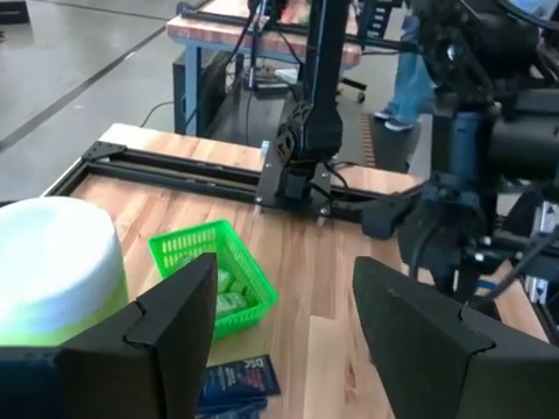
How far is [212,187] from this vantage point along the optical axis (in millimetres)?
648

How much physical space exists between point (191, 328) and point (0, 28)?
4.955 metres

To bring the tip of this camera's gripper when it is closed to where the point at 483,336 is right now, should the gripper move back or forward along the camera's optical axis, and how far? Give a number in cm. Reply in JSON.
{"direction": "back", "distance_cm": 4.6}

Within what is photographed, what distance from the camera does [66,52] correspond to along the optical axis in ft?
11.153

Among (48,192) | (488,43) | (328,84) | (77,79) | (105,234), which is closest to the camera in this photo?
(105,234)

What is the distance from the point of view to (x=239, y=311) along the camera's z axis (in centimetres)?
43.6

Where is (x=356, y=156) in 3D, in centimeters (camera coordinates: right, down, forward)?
(51.9, -35.9, 260.9)

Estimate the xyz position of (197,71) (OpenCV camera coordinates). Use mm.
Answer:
(-366, -612, 1653)

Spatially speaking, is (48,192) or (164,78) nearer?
(48,192)

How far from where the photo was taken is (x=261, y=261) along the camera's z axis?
1.811 feet

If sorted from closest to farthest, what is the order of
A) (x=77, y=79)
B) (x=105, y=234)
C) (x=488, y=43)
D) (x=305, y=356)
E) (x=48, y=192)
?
(x=105, y=234) < (x=488, y=43) < (x=305, y=356) < (x=48, y=192) < (x=77, y=79)

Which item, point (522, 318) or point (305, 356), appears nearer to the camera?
point (305, 356)

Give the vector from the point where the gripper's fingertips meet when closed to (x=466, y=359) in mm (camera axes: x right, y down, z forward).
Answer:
(27, 3, -49)

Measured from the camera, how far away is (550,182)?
0.268 metres

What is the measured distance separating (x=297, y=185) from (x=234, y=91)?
2.219 meters

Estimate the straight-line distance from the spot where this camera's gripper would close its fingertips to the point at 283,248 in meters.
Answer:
0.471

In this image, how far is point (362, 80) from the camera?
3.687 meters

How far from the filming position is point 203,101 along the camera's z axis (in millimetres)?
1874

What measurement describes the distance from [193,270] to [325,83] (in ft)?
1.567

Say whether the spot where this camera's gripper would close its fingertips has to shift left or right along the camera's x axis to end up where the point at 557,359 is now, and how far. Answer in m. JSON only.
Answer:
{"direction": "right", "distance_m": 0.031}

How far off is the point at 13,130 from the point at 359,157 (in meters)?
2.274

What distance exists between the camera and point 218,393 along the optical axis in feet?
1.233

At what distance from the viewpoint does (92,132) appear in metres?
2.414

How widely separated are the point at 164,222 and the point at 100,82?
296.8 centimetres

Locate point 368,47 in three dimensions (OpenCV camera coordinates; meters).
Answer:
(0.380, -0.700, 1.656)

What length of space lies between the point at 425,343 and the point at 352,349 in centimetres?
42.1
